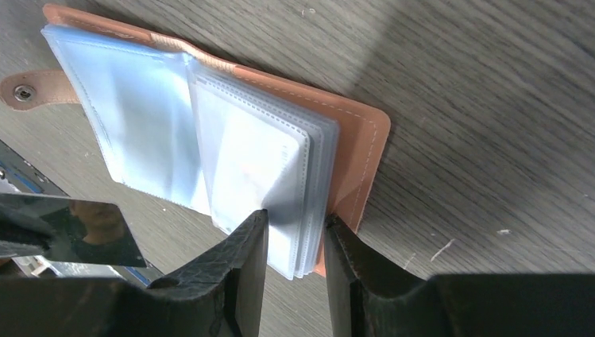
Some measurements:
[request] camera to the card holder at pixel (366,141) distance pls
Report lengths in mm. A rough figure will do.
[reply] Approx. 116 mm.
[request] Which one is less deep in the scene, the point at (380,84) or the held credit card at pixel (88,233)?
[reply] The point at (380,84).
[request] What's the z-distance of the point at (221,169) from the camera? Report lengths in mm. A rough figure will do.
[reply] Approx. 152 mm.
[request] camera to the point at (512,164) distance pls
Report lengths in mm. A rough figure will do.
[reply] Approx. 96 mm.
